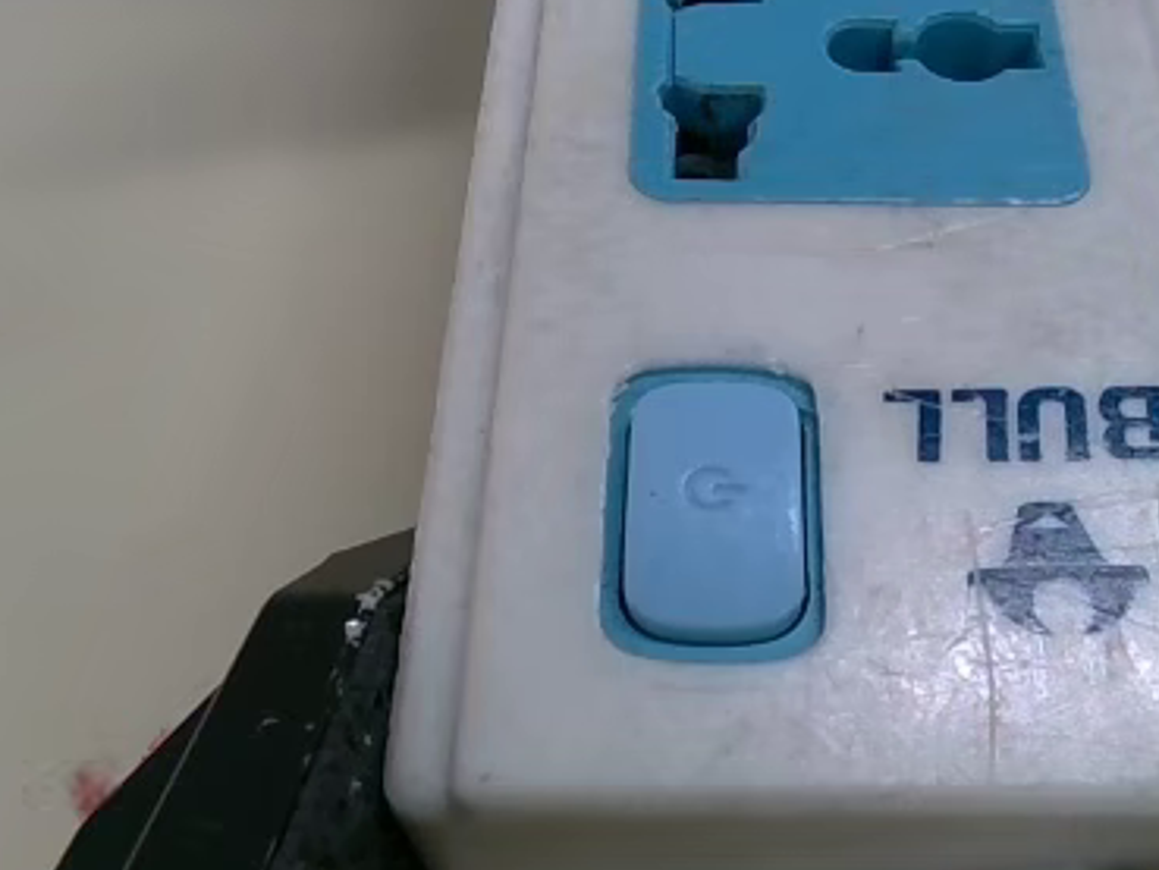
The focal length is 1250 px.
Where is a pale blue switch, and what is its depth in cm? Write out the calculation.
Pixel: (714, 519)
Edge pixels: (626, 510), (805, 510)
Apparent span = 805 - 626 = 179 px
Real span ≈ 1.1 cm
Depth = focal length * real span / apparent span = 1250 * 1.1 / 179 = 7.7 cm
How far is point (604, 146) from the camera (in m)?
0.091
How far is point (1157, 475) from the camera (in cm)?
7.7
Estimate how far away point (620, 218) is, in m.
0.087
